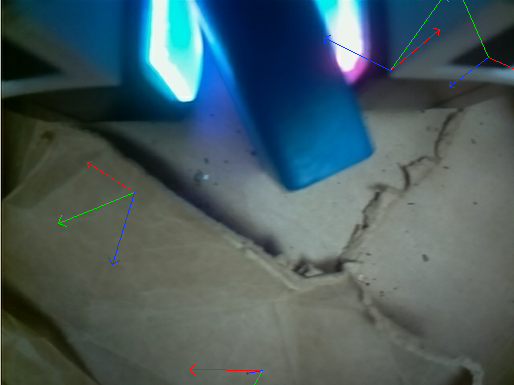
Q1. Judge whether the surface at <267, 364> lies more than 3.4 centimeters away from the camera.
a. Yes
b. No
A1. a. Yes

